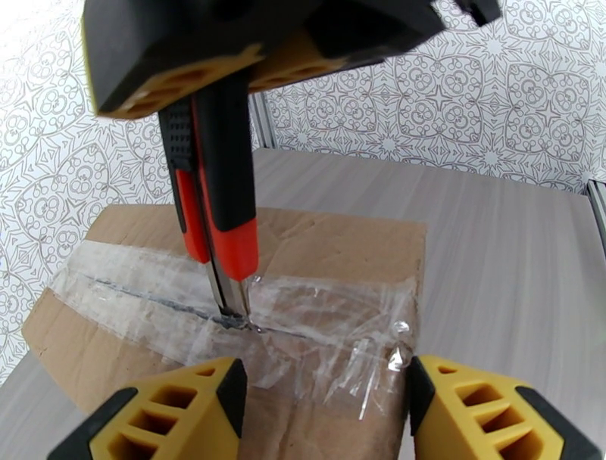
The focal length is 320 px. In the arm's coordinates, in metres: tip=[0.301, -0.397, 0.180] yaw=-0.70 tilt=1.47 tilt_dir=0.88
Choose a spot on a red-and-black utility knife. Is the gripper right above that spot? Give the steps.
Red-and-black utility knife: at (220, 204)
Going straight down, the gripper lands at: (325, 375)
Offset right in the picture ≈ -0.019 m
Offset up in the picture ≈ 0.019 m
Picture right, in the arm's axes = (cos(yaw), sin(yaw)) = (cos(-0.70), sin(-0.70)) = (0.765, -0.644)
Picture up, in the arm's axes = (-sin(yaw), cos(yaw)) = (0.644, 0.765)
Move = offset right · picture right + offset up · picture up = -0.019 · (0.765, -0.644) + 0.019 · (0.644, 0.765) = (-0.002, 0.027) m
Target = tip + move = (0.301, -0.397) + (-0.002, 0.027) = (0.299, -0.370) m
Distance to move = √((-0.002)² + 0.027²) = 0.027 m
Lined up (within 0.02 m)? 0.027 ≥ 0.02, so no
